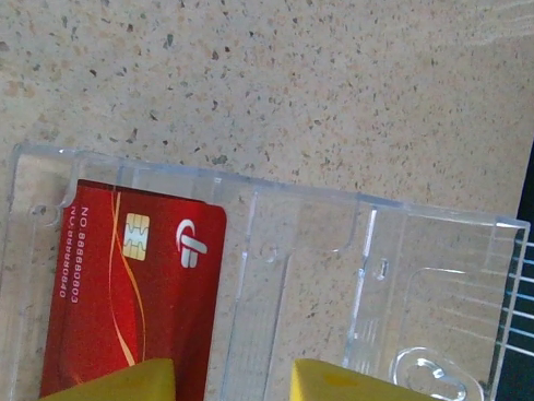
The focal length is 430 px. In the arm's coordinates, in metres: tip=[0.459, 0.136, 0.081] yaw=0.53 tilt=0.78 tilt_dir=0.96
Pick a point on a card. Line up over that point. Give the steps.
Card: at (137, 293)
Going straight down, the gripper lands at: (99, 302)
Error right in the image ≈ -0.009 m (measured in the arm's xy plane; from this camera angle, the point appears right of the landing spot)
Error up in the image ≈ 0.016 m
Image right, in the arm's axes = (cos(yaw), sin(yaw)) = (cos(0.53), sin(0.53)) = (0.863, 0.506)
Image up, in the arm's axes = (-sin(yaw), cos(yaw)) = (-0.506, 0.863)
Move = error right × image right + error up × image up = -0.009 × (0.863, 0.506) + 0.016 × (-0.506, 0.863) = (-0.016, 0.009) m
Goal = tip + move = (0.459, 0.136) + (-0.016, 0.009) = (0.443, 0.145) m
Distance to move = √((-0.016)² + 0.009²) = 0.018 m
Lined up already (within 0.02 m)? 0.018 < 0.02, so yes
